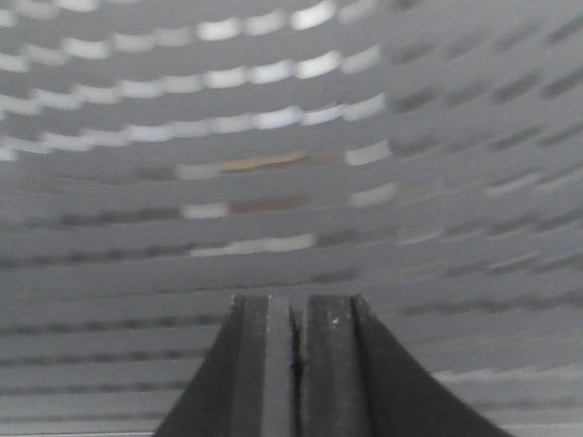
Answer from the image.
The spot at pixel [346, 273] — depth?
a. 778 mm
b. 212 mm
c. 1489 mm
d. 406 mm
b.
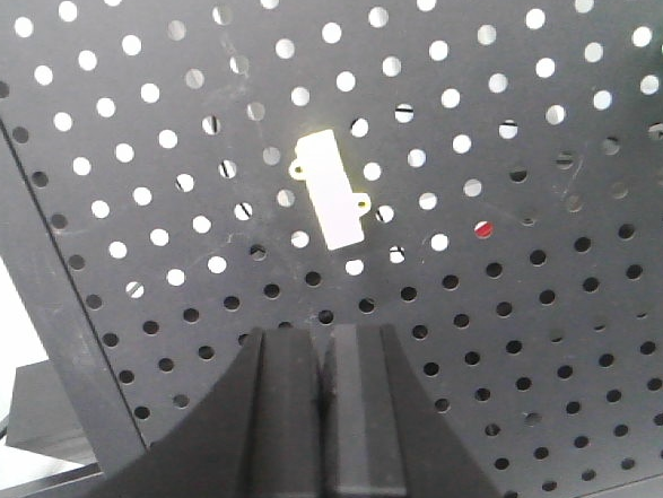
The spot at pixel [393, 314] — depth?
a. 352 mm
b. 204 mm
b.
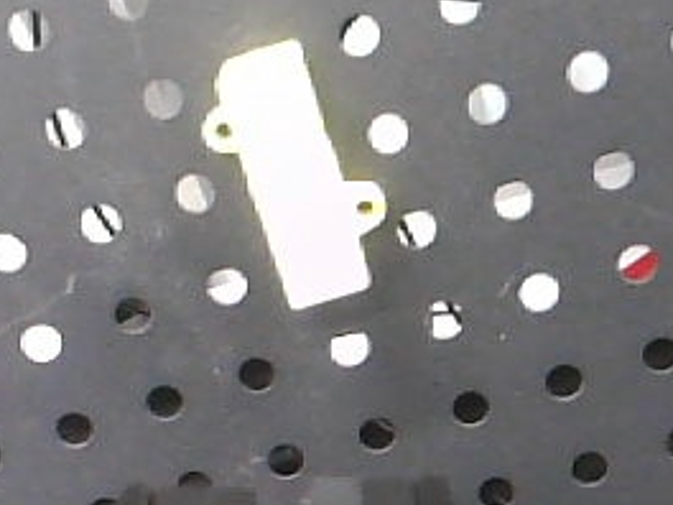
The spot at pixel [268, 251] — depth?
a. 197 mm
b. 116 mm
a.
